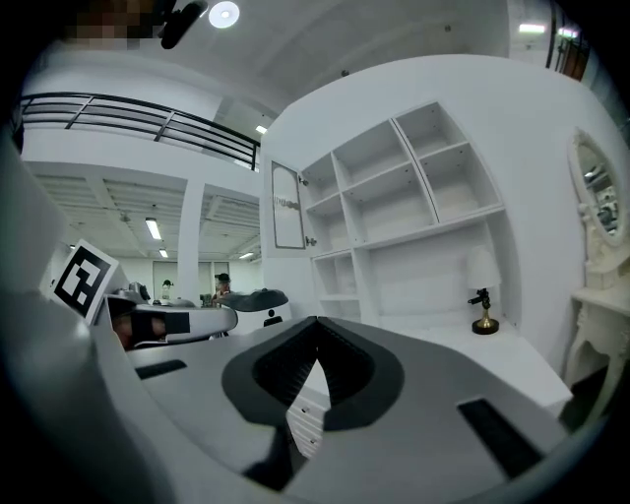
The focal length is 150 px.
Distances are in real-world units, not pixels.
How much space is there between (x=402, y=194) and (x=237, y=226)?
11.846 feet

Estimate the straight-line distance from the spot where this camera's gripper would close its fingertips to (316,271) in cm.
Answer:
79.9

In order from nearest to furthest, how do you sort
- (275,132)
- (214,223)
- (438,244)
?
(438,244) < (275,132) < (214,223)

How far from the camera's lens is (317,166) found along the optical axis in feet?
3.28

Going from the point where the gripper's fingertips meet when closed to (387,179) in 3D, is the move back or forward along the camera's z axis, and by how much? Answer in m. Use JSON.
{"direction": "forward", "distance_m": 0.588}

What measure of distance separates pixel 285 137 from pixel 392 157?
5.146 ft

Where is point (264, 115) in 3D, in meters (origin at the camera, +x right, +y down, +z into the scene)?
(-1.370, -3.402, 2.943)

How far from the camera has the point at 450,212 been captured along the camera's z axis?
0.62 metres

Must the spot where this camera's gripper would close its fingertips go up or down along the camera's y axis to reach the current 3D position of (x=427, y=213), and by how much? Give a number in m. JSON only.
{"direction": "up", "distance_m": 0.249}

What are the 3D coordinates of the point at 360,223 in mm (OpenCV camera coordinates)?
(267, -152, 900)

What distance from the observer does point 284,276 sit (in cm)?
154.7

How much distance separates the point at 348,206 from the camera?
82.0 centimetres

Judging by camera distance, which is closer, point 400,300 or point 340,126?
point 400,300

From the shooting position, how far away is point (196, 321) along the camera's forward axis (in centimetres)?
10.8

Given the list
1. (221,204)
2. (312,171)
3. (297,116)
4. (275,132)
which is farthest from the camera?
(221,204)

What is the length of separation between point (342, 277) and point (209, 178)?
1.97 meters

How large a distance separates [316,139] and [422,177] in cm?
123.2

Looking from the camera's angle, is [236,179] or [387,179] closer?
[387,179]

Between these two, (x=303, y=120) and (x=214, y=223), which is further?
(x=214, y=223)

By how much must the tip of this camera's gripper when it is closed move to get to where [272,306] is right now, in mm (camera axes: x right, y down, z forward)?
(-333, 381, 935)

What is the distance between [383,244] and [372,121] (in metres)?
1.01

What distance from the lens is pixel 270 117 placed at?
3.02 m

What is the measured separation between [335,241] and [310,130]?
1.31 metres

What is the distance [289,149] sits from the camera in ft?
5.33

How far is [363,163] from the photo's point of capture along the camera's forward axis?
3.152ft

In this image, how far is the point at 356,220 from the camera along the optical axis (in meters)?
0.86

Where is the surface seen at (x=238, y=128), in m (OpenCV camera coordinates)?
(-2.106, -3.197, 3.054)
